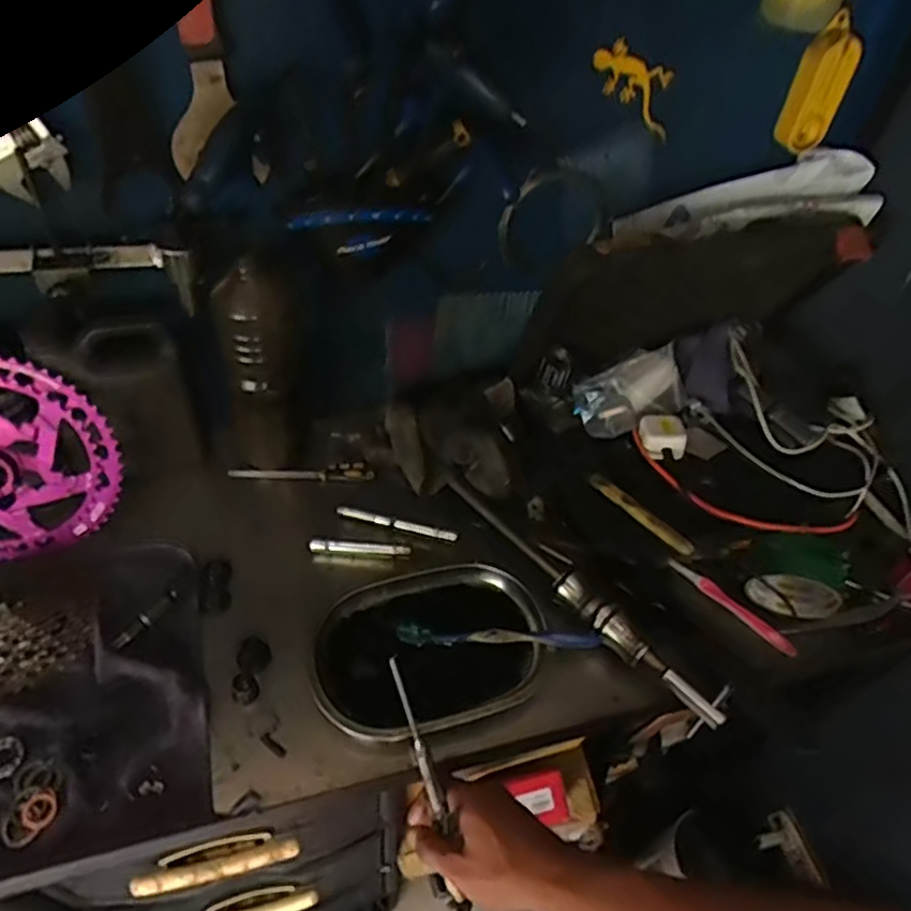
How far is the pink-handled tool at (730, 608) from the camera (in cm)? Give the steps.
Opposite edges: (669, 559), (796, 654)
Real span across the view ≈ 16.1 cm
Span in pixels = √((796 - 669)² + (654 - 559)²) = 159 px
Focal length ≈ 690 px
Depth = focal length × real span / span in pixels = 690 × 16.1 / 159 = 69.9 cm
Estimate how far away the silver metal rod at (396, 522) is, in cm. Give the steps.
Opposite edges: (336, 510), (457, 539)
Real span across the view ≈ 13.2 cm
Span in pixels = √((457 - 336)² + (539 - 510)²) = 124 px
Depth = focal length × real span / span in pixels = 690 × 13.2 / 124 = 73.5 cm
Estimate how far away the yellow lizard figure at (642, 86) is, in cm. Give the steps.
Opposite edges: (599, 47), (664, 141)
Real span across the view ≈ 10.6 cm
Span in pixels = √((664 - 599)² + (141 - 47)²) = 114 px
Depth = focal length × real span / span in pixels = 690 × 10.6 / 114 = 64.2 cm
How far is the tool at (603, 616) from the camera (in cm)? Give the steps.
Opposite edges: (449, 472), (715, 729)
Real span across the view ≈ 35.8 cm
Span in pixels = √((715 - 449)² + (729 - 472)²) = 370 px
Depth = focal length × real span / span in pixels = 690 × 35.8 / 370 = 66.8 cm
